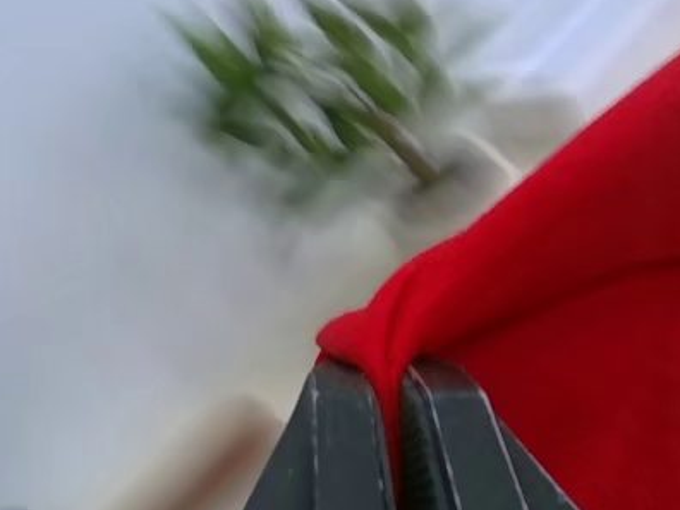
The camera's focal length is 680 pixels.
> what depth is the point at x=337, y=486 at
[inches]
2.5 in.
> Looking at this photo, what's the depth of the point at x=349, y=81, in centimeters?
47.1 cm.
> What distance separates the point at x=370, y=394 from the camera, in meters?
0.077 m.
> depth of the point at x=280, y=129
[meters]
0.533 m.
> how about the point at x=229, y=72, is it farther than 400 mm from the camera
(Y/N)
Y.
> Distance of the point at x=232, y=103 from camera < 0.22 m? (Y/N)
N.
